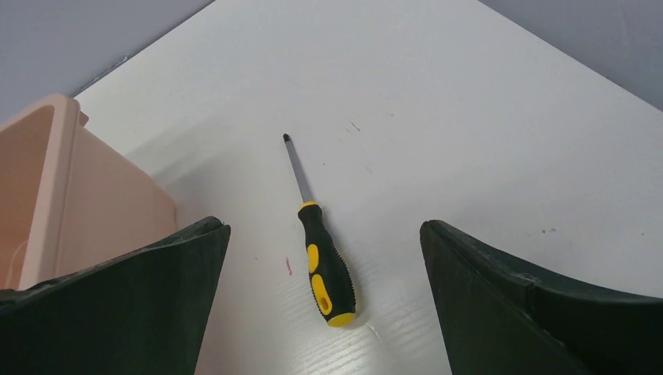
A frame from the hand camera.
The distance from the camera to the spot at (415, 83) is 31.8 centimeters.
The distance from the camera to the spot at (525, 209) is 23.0 centimeters.
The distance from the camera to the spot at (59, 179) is 20.1 centimeters.
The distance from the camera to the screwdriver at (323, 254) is 23.9 centimeters.
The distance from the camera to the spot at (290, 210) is 29.5 centimeters.
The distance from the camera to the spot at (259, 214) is 30.4 centimeters.
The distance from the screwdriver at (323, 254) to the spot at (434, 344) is 9.1 centimeters.
